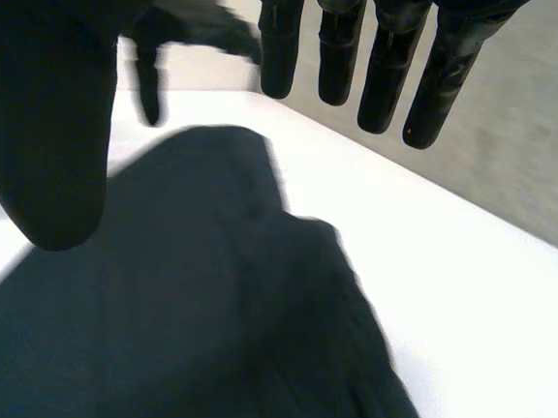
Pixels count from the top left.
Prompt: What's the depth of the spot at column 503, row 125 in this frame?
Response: 0.623 metres

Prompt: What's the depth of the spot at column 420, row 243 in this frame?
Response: 0.527 metres

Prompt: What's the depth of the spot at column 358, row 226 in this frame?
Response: 0.527 metres

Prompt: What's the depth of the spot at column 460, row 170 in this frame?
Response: 0.686 metres

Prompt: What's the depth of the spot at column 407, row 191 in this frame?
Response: 0.662 metres

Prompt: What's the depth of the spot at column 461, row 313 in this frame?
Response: 0.432 metres

